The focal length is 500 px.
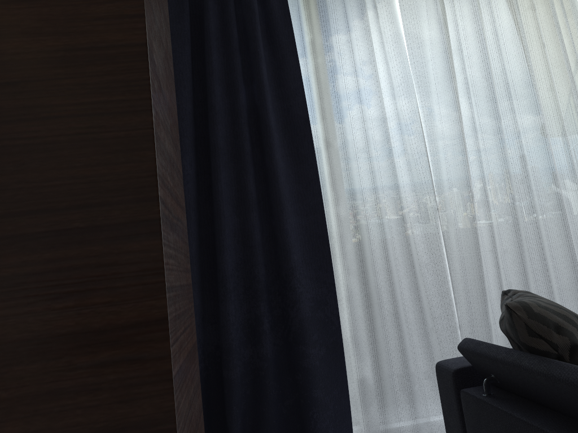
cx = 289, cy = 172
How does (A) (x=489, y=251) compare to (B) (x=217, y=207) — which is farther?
(A) (x=489, y=251)

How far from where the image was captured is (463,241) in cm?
256

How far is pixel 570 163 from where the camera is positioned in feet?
8.81

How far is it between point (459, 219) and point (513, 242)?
293 millimetres

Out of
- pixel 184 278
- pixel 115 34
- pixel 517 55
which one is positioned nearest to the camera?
pixel 115 34

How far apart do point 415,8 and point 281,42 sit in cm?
81

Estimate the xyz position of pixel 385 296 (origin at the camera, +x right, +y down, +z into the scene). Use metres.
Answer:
(0.48, 0.61, 2.45)

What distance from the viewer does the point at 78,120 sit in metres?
0.75

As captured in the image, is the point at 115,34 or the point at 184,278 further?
the point at 184,278

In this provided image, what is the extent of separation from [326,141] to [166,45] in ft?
5.18

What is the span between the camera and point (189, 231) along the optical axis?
2287 mm

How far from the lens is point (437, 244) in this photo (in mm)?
2521

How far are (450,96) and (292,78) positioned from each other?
0.85 meters

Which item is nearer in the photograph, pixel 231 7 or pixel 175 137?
pixel 175 137

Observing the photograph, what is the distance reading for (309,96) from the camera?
260cm

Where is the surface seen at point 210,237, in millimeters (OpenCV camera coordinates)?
(-377, 315, 2389)

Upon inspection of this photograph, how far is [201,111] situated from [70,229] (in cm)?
185

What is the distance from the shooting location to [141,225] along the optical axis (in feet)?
2.38

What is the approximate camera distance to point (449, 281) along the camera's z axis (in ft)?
8.17

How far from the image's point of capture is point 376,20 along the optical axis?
8.91 ft

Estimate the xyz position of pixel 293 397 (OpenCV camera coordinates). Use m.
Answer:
(0.02, 1.03, 2.29)

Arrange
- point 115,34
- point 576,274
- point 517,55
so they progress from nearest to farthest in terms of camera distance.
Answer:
point 115,34 < point 576,274 < point 517,55

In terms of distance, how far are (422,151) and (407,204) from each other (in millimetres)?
291
